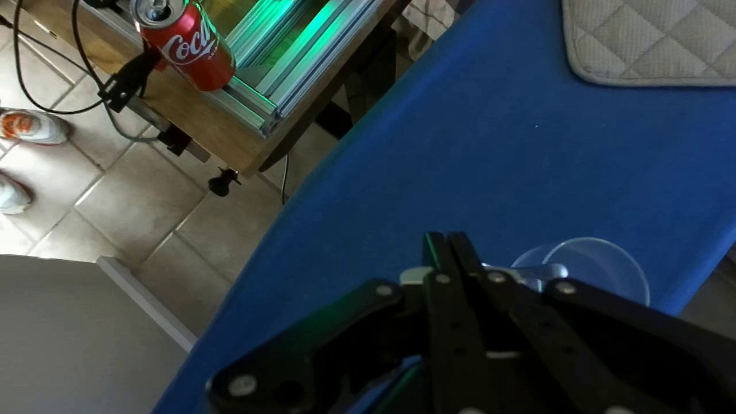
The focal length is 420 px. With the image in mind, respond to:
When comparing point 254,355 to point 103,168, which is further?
point 103,168

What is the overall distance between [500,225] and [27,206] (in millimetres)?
1581

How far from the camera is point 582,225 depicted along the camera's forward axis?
1.326 ft

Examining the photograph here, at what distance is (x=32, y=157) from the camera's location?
4.662 feet

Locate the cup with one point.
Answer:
(603, 271)

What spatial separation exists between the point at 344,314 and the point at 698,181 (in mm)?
441

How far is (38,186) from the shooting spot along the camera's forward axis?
4.586 feet

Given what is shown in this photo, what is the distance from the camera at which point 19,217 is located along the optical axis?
137.9 cm

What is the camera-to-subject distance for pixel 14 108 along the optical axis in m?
1.375

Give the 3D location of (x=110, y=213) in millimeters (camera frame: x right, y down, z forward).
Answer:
(-843, 14, 1366)

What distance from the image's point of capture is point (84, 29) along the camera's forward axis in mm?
578

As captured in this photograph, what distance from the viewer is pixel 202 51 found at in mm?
444

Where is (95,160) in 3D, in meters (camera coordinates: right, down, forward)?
(-0.916, -0.162, 1.405)

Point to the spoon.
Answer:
[531,272]

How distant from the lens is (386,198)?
16.54 inches

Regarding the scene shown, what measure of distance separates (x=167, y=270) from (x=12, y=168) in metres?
0.656

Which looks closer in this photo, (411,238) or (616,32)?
(411,238)

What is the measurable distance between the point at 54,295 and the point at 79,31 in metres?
0.682

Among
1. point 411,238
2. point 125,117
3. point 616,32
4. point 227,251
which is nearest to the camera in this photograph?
point 411,238
